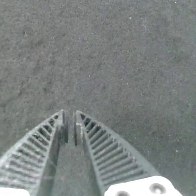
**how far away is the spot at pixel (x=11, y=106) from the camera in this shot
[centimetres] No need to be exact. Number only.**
17

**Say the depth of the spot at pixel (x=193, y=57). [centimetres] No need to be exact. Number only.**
19

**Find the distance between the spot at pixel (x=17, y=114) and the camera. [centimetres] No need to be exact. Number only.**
17

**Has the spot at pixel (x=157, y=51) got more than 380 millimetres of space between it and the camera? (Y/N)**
N.

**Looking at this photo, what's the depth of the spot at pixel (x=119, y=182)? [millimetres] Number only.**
86

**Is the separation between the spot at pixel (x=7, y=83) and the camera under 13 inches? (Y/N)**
Y.

